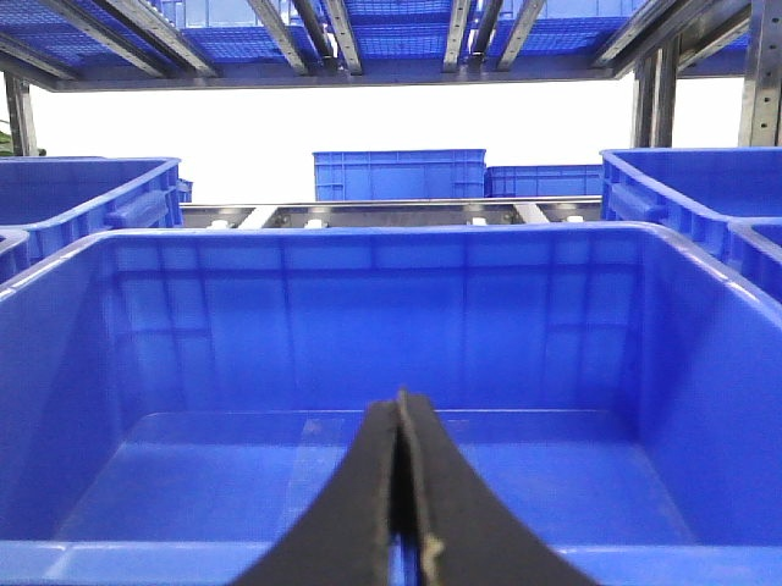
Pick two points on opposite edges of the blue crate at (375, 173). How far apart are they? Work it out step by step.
Actual span ~ 42.2 cm
Edges: (316, 176), (483, 173)
Apparent span = sqrt((483 - 316)**2 + (176 - 173)**2) = 167 px
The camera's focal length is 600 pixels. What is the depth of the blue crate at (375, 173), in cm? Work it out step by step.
Distance from the camera = focal length * actual span / apparent span = 600 * 42.2 / 167 = 151.6 cm
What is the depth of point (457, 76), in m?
2.081
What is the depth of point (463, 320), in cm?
47.3
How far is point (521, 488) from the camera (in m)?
0.423
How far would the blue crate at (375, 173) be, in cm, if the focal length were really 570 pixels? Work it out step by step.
Distance from the camera = focal length * actual span / apparent span = 570 * 42.2 / 167 = 144.0 cm
